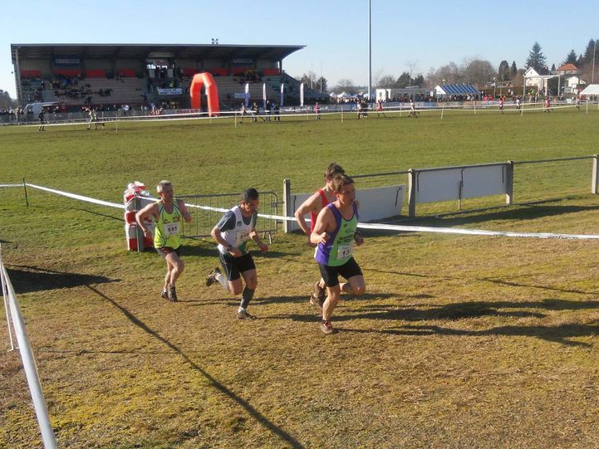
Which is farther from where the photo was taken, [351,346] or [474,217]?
[474,217]

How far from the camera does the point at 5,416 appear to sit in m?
5.32

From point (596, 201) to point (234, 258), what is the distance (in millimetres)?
10941

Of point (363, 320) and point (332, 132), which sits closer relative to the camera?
point (363, 320)

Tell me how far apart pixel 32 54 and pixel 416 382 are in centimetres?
7700

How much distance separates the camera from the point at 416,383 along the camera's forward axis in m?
5.51

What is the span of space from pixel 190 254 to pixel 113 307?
300 centimetres

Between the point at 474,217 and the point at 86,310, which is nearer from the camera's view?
the point at 86,310

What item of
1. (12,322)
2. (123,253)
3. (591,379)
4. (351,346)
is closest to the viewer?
(591,379)

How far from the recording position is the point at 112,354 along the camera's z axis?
6612mm

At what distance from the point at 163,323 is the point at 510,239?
22.6 ft

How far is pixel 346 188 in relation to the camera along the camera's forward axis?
6.43m

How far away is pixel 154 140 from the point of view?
3333cm

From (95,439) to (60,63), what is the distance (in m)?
77.0

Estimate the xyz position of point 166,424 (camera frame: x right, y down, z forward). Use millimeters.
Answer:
(-1056, 1596, 5000)

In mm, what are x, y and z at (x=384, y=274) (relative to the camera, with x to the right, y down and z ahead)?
(1313, 770, 9473)

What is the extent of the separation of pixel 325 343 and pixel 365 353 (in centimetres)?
54

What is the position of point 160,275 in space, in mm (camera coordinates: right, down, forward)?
(-2252, 823, 10163)

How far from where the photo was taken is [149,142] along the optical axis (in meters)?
32.4

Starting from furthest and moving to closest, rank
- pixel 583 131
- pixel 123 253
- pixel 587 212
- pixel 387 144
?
pixel 583 131 > pixel 387 144 > pixel 587 212 > pixel 123 253

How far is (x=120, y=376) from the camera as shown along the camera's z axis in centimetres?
601

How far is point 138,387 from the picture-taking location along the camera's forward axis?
5.75 meters

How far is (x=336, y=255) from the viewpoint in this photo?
6.77 meters
